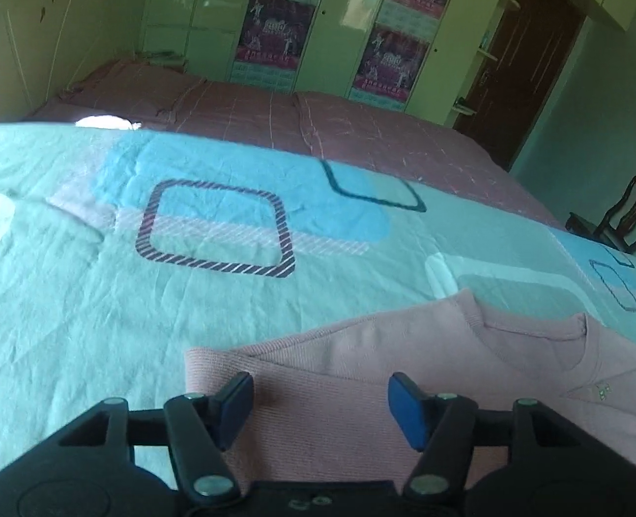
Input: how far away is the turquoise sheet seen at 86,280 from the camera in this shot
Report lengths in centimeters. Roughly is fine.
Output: 17
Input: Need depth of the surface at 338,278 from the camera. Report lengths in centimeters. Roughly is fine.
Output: 24
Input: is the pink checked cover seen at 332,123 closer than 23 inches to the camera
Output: no
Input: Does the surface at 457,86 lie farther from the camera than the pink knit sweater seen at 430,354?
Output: yes
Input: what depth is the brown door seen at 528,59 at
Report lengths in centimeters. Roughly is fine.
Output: 246
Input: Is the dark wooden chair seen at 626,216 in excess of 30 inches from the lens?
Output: yes
